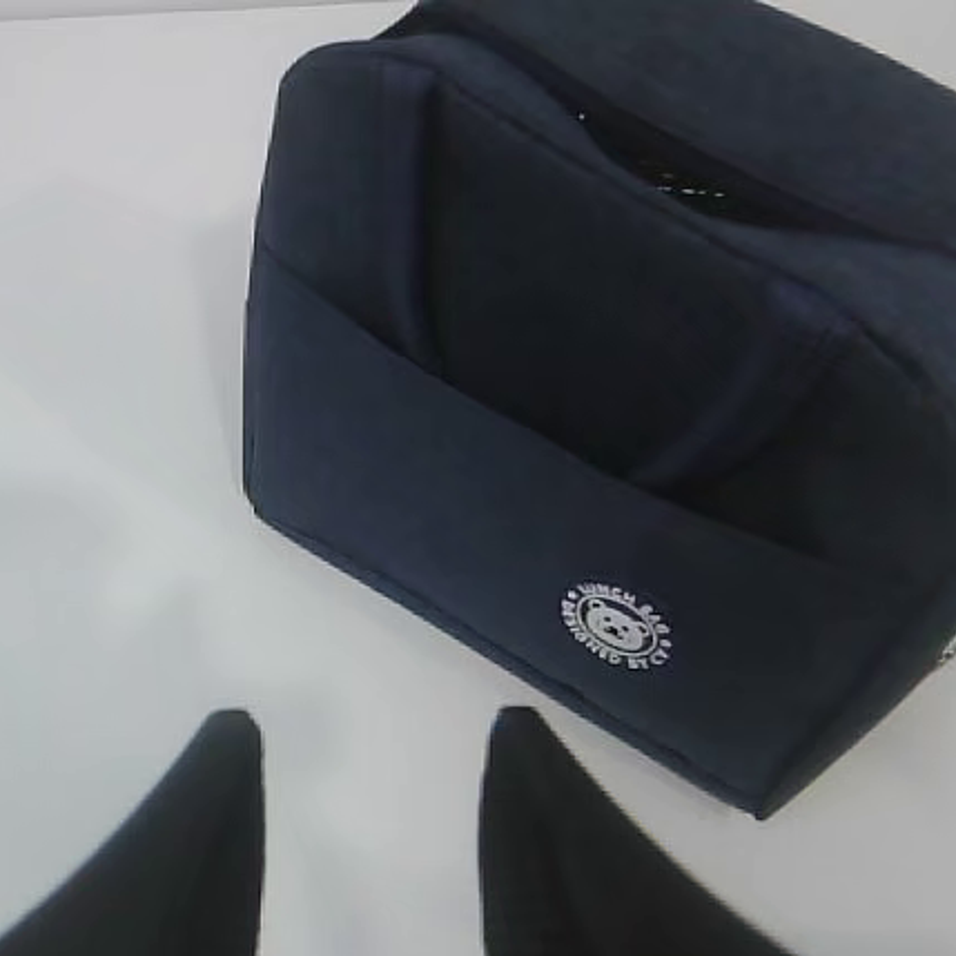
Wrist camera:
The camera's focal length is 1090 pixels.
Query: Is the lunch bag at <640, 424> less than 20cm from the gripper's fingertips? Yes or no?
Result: yes
